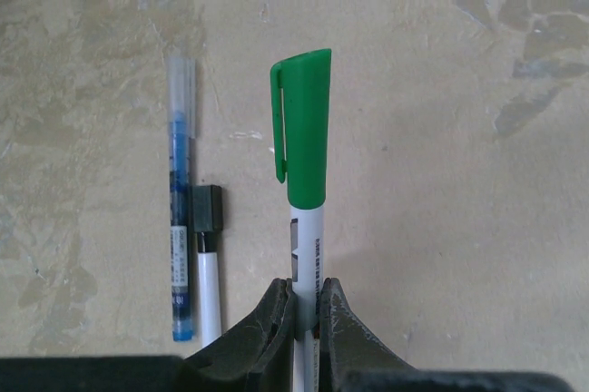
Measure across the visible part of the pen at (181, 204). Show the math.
Physical span ≈ 14.4 cm
Edge pixels: (181, 57), (181, 340)
Span in the image = 340 - 57 = 283 px
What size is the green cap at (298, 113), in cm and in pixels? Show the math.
Physical span ≈ 4.0 cm
Edge pixels: (295, 206), (301, 54)
Span in the image = sqrt((301 - 295)^2 + (206 - 54)^2) = 152 px
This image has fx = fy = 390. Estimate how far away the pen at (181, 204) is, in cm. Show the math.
Depth = focal length * physical span / span in the image = 390 * 14.4 / 283 = 19.8 cm
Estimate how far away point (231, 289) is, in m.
0.199
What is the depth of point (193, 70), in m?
0.201
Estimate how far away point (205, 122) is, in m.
0.202
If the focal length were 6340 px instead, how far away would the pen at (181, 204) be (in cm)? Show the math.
Depth = focal length * physical span / span in the image = 6340 * 14.4 / 283 = 322.6 cm
